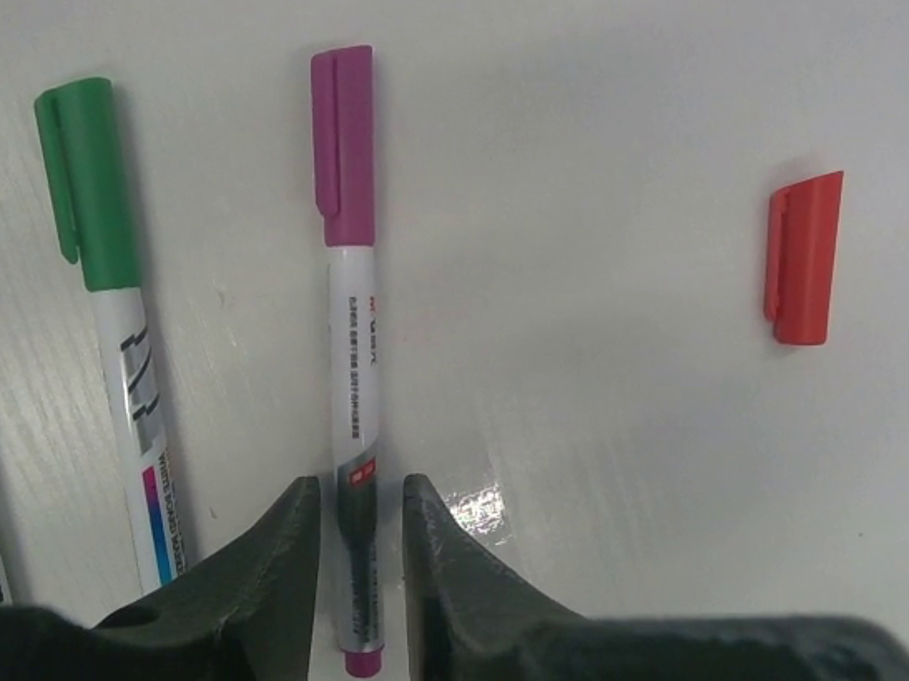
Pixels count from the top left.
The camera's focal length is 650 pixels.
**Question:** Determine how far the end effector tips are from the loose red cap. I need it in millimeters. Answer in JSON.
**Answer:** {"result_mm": 120}

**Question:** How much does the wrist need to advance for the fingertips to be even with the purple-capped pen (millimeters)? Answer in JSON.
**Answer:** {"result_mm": 24}

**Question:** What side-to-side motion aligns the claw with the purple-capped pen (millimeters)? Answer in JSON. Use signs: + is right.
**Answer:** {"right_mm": -2}

